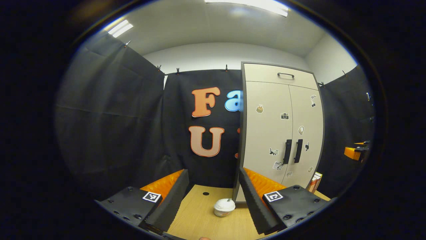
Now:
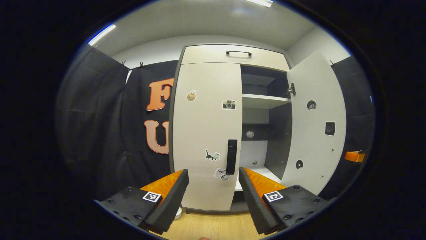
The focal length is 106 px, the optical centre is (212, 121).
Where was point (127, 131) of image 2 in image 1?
[169, 136]
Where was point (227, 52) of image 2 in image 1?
[278, 74]
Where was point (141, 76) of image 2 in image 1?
[180, 82]
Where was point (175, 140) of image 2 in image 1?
[249, 142]
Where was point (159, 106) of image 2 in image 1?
[206, 113]
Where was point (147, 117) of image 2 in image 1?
[191, 123]
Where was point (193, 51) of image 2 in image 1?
[251, 69]
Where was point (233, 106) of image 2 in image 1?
[287, 117]
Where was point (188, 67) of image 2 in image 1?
[252, 85]
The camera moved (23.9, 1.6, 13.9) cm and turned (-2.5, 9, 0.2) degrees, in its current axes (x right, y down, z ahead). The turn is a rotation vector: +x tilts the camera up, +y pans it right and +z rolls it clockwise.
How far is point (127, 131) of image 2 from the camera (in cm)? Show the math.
In image 1: (169, 136)
Lens distortion: too large to triangulate
Estimated depth ≈ 79.2 cm
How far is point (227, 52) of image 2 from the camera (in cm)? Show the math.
In image 1: (278, 74)
Lens distortion: too large to triangulate
Estimated depth ≈ 38.5 cm
